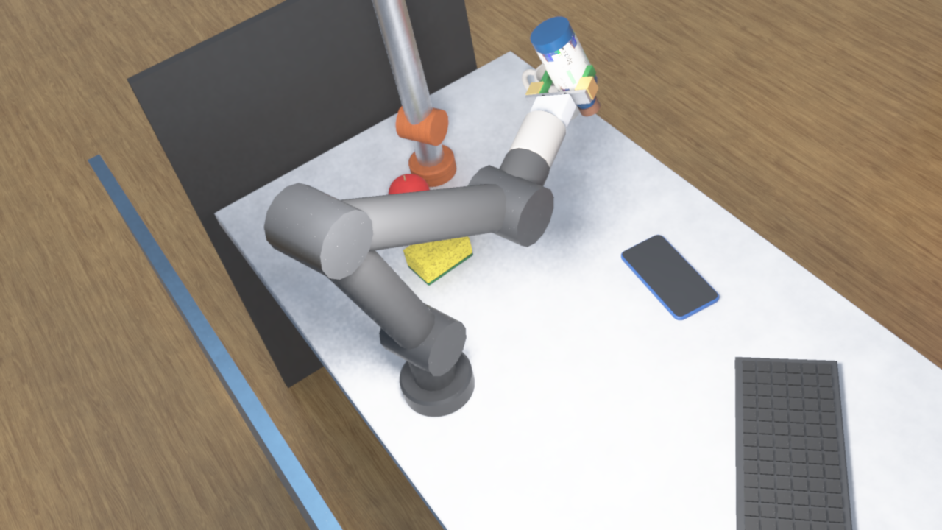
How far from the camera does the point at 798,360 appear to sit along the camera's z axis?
1302mm

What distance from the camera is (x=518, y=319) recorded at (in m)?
1.441

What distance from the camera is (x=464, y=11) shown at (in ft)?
6.487

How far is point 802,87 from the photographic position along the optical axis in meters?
2.739

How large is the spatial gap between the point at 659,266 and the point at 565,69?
0.337 metres

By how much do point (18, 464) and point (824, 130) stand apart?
2176 millimetres

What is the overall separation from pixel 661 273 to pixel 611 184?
213 millimetres

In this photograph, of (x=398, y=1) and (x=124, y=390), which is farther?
(x=124, y=390)

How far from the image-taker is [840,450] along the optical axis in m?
1.207

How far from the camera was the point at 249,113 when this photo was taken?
72.07 inches

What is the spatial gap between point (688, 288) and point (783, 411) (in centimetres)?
24.0

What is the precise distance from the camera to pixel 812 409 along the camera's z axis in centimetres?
124.7

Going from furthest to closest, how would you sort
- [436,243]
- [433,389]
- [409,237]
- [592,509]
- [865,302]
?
[865,302] → [436,243] → [433,389] → [592,509] → [409,237]

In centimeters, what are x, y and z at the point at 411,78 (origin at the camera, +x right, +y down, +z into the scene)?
(-9.1, -28.4, 150.4)

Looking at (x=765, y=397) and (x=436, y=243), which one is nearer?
(x=765, y=397)

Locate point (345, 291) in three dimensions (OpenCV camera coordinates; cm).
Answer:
(-14.2, 2.9, 111.4)

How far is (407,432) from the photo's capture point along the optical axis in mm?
1342
